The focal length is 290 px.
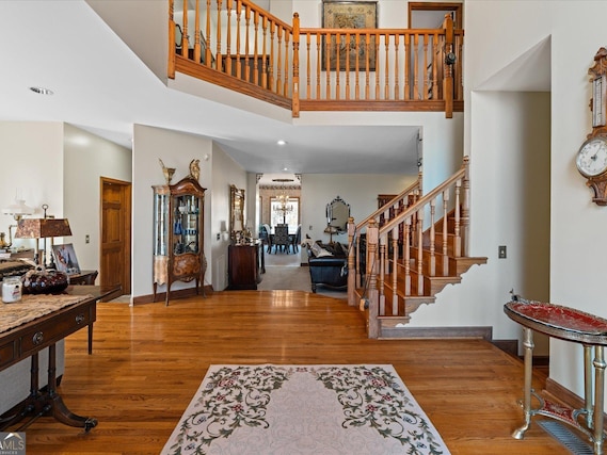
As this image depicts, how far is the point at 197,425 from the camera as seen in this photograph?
1.71 meters

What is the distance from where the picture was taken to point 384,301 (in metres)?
3.16

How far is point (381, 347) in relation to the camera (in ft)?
9.07

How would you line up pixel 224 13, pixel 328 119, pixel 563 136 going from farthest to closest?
pixel 224 13, pixel 328 119, pixel 563 136

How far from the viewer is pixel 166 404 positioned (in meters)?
1.91

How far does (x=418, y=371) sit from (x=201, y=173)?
154 inches

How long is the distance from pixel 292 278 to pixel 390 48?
485cm

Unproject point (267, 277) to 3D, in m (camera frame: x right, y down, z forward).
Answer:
(-0.86, 1.19, 6.97)

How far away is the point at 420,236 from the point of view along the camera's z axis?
3009 mm

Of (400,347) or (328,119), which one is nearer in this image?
(400,347)

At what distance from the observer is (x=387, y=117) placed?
13.0ft

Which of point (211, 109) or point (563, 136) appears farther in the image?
point (211, 109)

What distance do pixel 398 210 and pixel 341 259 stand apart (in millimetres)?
1326

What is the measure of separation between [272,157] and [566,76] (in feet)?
15.2

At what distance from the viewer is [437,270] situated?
10.4ft

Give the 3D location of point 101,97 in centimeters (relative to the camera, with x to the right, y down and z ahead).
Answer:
(-209, -135, 302)

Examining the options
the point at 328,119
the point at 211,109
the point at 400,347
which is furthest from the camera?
the point at 328,119

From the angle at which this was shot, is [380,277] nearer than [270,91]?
Yes

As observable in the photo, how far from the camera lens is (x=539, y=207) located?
2963 mm

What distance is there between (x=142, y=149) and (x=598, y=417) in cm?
484

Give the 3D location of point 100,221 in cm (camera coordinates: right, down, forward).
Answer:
(-316, -10, 453)

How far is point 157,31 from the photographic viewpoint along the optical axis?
8.39ft

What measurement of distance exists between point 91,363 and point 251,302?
6.76 ft
